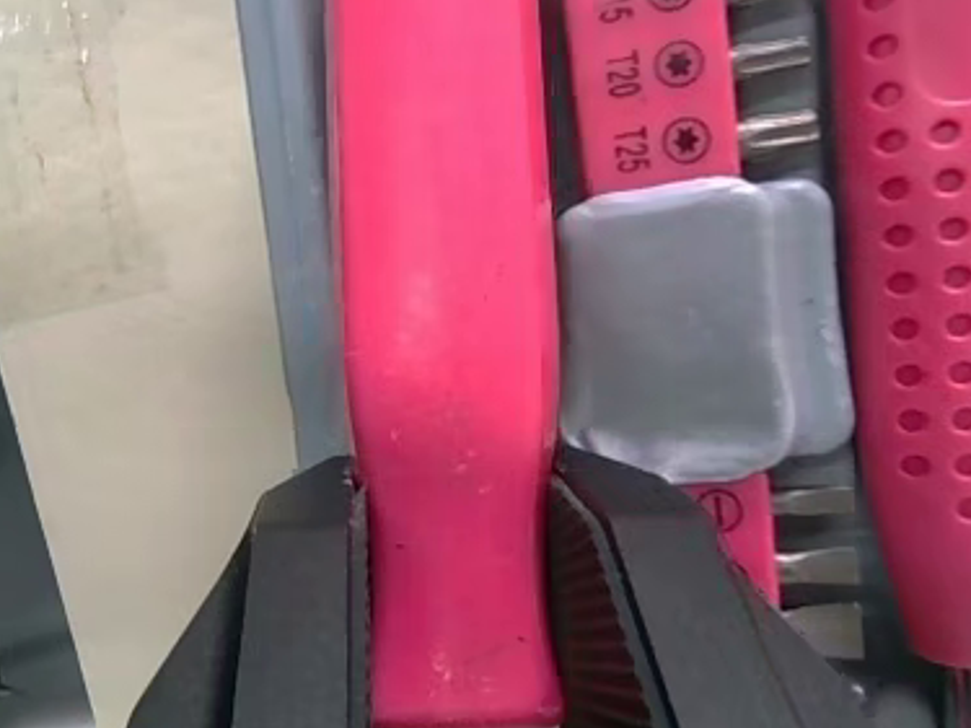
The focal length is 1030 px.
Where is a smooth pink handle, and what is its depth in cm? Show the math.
Location: (428, 154)
Opposite edges: (337, 278), (554, 265)
Span in the image = √((554 − 337)² + (278 − 265)²) = 217 px
Physical span ≈ 2.0 cm
Distance = focal length × physical span ÷ span in the image = 1030 × 2.0 ÷ 217 = 9.5 cm
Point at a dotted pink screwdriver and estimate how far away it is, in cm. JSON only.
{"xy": [954, 154], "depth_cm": 10.2}
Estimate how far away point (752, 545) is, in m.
0.113
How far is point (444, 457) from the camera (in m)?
0.090
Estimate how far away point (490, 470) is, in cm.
9.0
